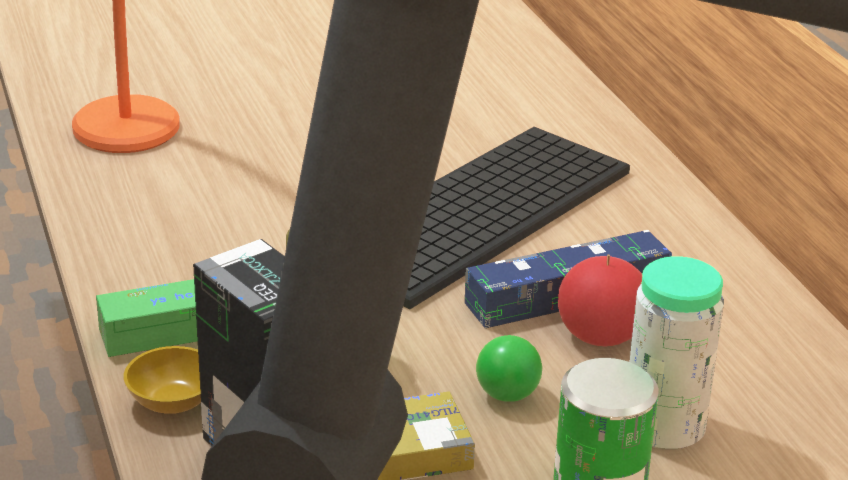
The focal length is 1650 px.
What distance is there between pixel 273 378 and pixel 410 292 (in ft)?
1.49

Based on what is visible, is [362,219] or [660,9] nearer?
[362,219]

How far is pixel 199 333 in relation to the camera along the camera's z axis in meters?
1.30

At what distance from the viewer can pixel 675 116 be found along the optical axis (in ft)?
6.61

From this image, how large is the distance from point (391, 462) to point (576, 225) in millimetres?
449

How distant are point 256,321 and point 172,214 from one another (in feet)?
1.58

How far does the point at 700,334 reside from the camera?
4.257 feet

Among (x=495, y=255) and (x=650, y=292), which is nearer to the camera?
(x=650, y=292)

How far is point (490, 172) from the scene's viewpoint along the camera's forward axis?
5.672ft

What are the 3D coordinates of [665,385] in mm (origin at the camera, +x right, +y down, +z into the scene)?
(194, 117, 1322)

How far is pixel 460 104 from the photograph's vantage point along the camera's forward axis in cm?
189.9

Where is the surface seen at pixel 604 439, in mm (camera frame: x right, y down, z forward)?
(136, 150, 1235)

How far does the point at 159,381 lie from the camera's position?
4.645ft

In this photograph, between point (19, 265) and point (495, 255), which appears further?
point (19, 265)

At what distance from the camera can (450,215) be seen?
1.65m

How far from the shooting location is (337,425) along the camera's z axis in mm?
1092

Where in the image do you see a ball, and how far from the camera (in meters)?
[509, 368], 1.378 meters

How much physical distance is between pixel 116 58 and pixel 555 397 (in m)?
0.66

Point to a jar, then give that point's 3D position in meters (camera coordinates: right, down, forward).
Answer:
(678,344), at (0.201, 0.083, 1.300)
